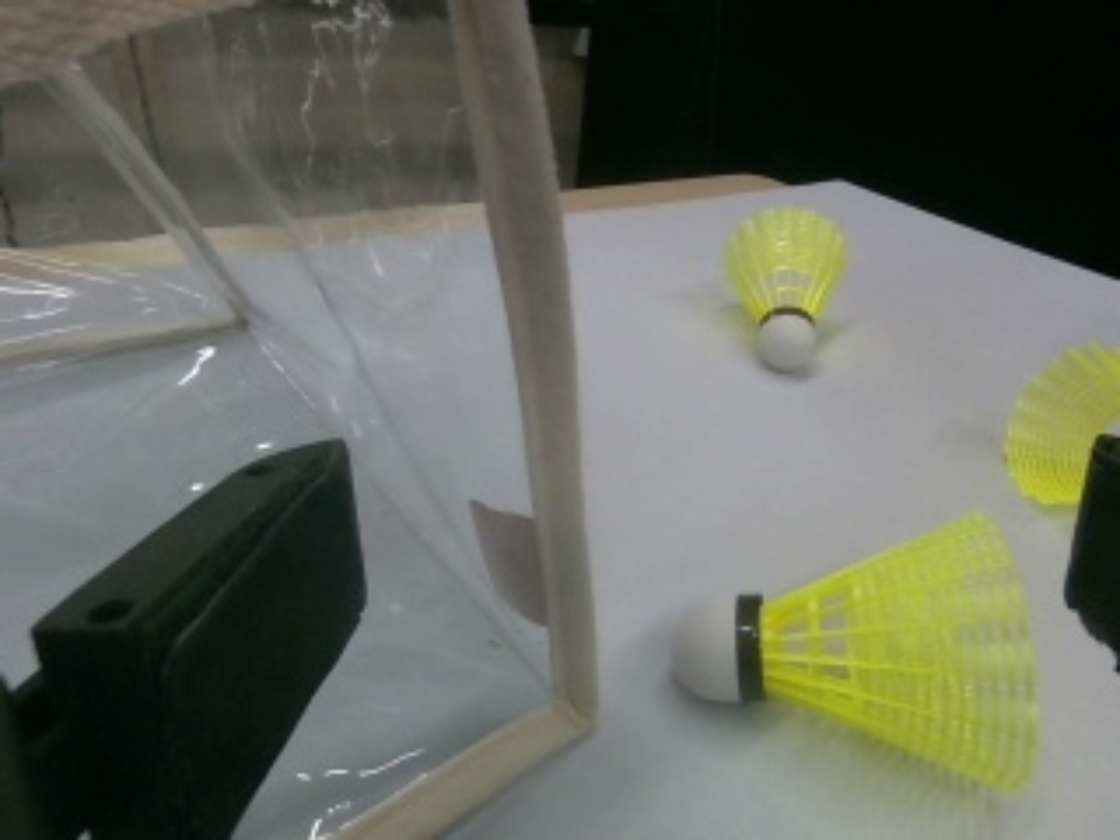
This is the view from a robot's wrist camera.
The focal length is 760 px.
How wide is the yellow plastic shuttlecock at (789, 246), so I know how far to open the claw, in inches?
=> 2.0 inches.
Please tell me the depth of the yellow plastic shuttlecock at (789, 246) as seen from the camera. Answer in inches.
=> 14.8 inches.
